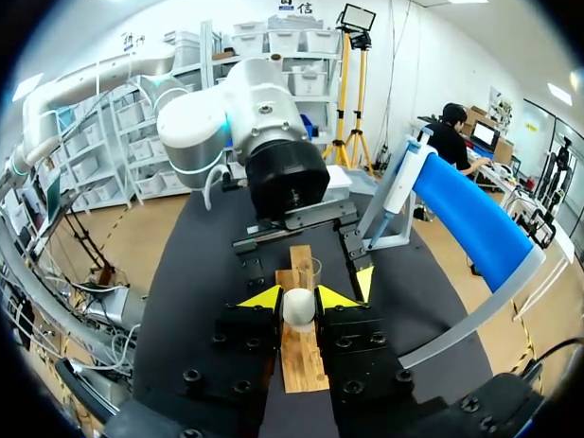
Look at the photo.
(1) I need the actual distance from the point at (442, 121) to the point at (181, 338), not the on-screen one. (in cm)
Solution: That's roughly 199.1 cm.
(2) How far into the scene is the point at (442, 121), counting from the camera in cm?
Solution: The point at (442, 121) sits about 116.1 cm away.
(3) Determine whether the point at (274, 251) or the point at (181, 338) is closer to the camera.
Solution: The point at (181, 338), by the look of it.
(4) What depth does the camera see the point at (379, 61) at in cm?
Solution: Approximately 165.5 cm.
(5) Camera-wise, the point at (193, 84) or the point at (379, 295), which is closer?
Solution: Going with the point at (379, 295).
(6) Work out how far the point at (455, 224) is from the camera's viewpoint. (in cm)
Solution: Roughly 18.6 cm from the viewpoint.
